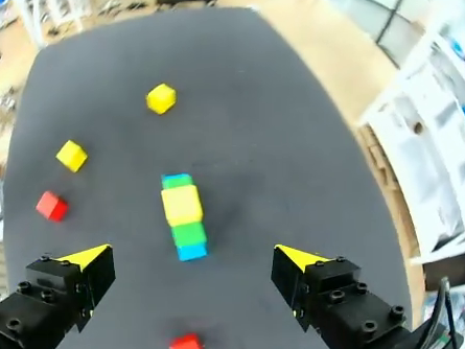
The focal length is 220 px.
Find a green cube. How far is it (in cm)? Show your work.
Position in the image: (186, 235)
Opposite edges: (173, 237), (204, 232)
Apparent size = sqrt((204 - 173)**2 + (237 - 232)**2) = 31 px
Actual size ~ 3.3 cm
Distance from the camera = focal length * actual size / apparent size = 220 * 3.3 / 31 = 23.4 cm
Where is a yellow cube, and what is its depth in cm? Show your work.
Position in the image: (160, 99)
Opposite edges: (150, 109), (171, 88)
Apparent size = sqrt((171 - 150)**2 + (109 - 88)**2) = 30 px
Actual size ~ 4.8 cm
Distance from the camera = focal length * actual size / apparent size = 220 * 4.8 / 30 = 35.2 cm
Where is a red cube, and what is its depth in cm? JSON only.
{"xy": [186, 348], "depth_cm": 19.3}
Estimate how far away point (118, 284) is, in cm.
24.7
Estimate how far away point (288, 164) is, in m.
0.331
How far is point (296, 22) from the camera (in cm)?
187.9
